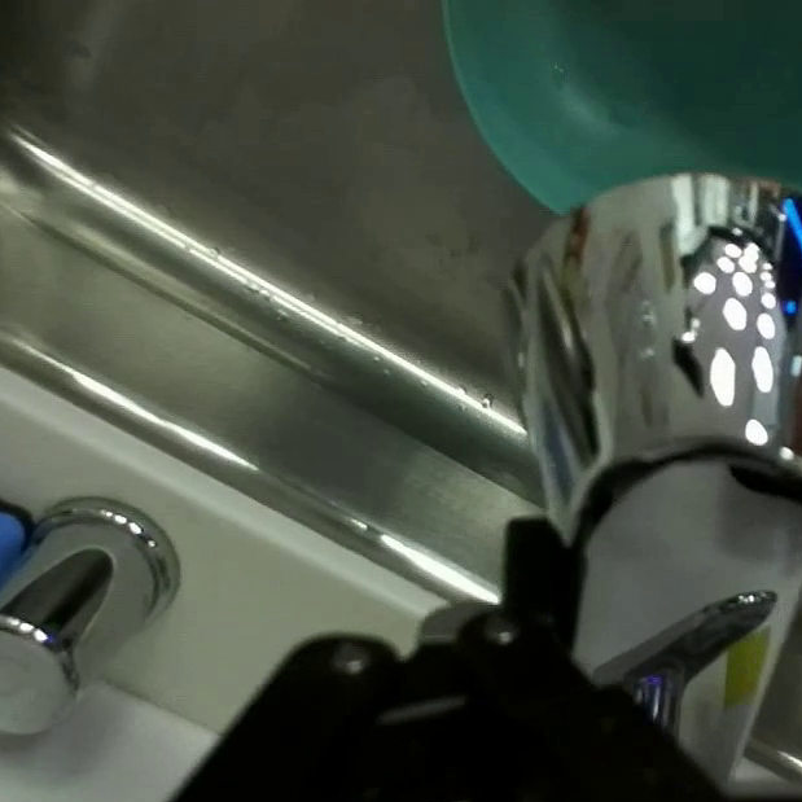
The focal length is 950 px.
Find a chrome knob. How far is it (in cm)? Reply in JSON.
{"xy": [88, 591], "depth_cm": 31.5}
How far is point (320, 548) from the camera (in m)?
0.337
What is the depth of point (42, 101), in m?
0.399
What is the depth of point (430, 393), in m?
0.453
